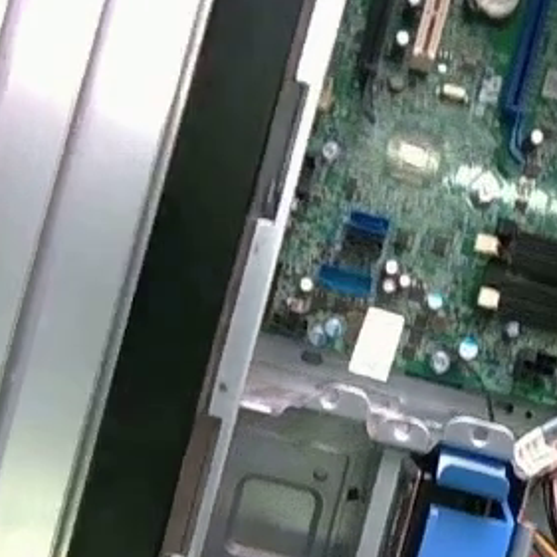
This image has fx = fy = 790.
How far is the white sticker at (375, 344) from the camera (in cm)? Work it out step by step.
Real size ≈ 2.3 cm
Edges: (367, 375), (385, 312)
Size in the image = √((385 - 367)² + (375 - 312)²) = 66 px
Depth = focal length × real size / size in the image = 790 × 2.3 / 66 = 27.5 cm
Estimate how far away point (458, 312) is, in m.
0.33
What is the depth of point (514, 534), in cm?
19.3
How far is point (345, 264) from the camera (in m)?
0.32
